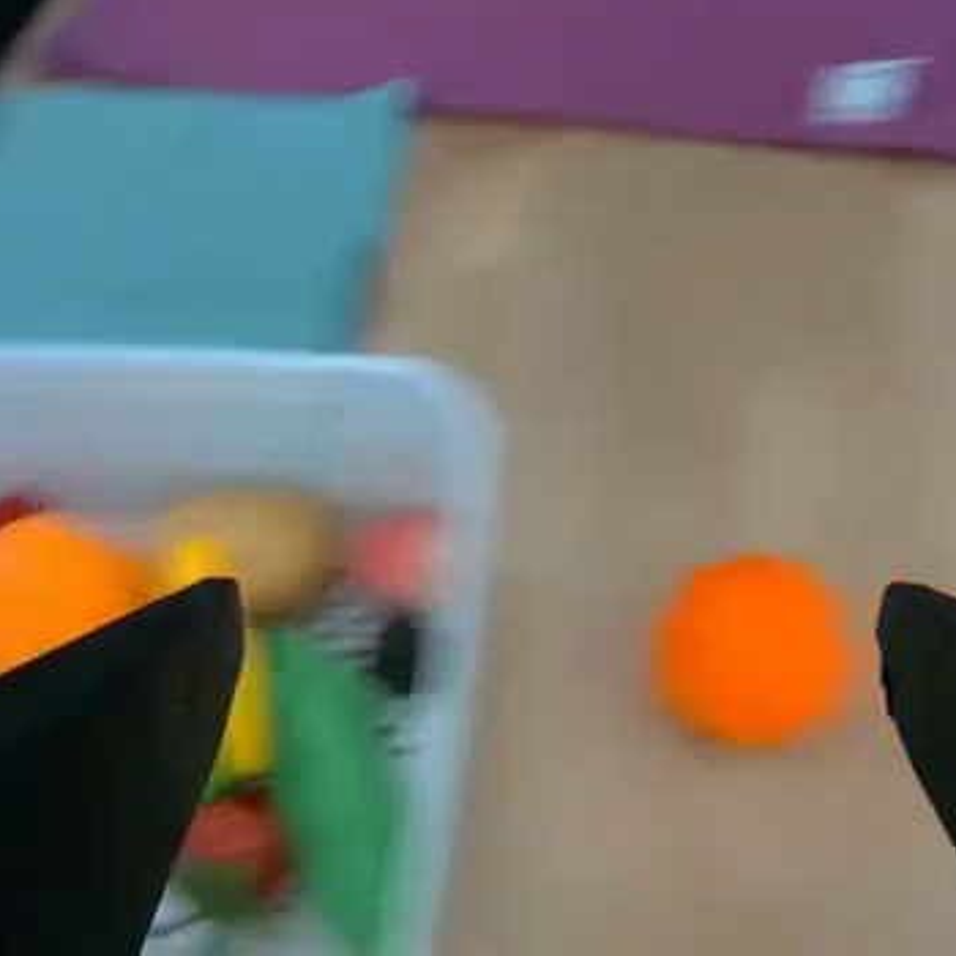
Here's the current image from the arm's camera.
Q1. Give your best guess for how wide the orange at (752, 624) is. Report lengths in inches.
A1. Approximately 2.0 in.

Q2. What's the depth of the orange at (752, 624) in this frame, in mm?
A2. Close to 231 mm.

